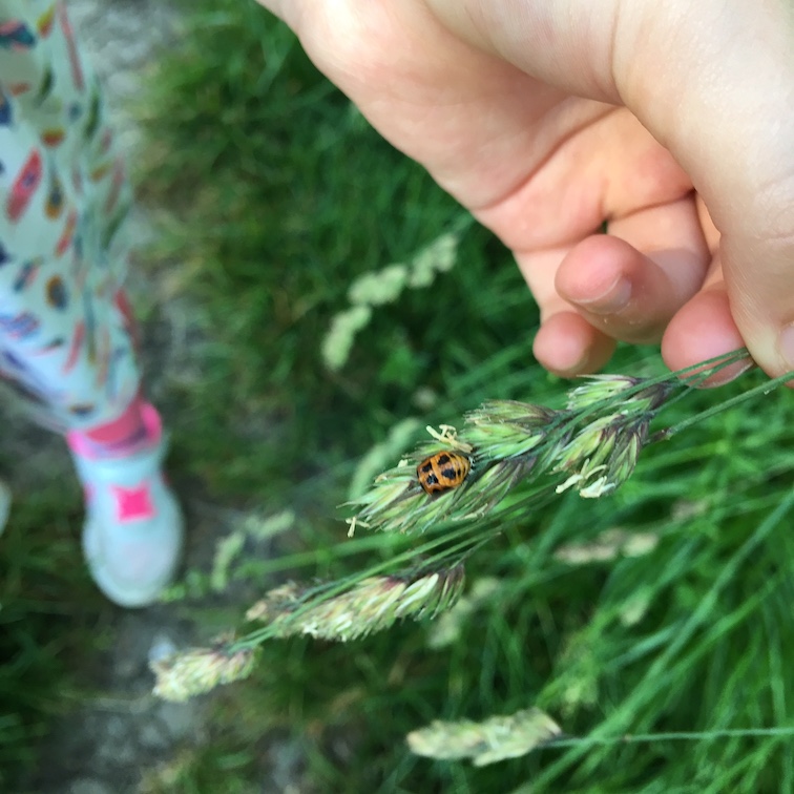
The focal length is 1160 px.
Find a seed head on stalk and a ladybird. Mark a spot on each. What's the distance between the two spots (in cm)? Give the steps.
Seed head on stalk: at (357, 605), depth ≈ 14.3 cm
Ladybird: at (443, 472), depth ≈ 13.6 cm
Difference in the image plane ≈ 2.0 cm
Depth difference = 14.3 - 13.6 = 0.7 cm
Total distance = √(difference in the image plane² + depth difference²) = √(2.0² + 0.7²) = 2.1 cm
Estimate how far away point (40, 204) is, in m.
0.209
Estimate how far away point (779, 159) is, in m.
0.142
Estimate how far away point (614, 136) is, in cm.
20.1
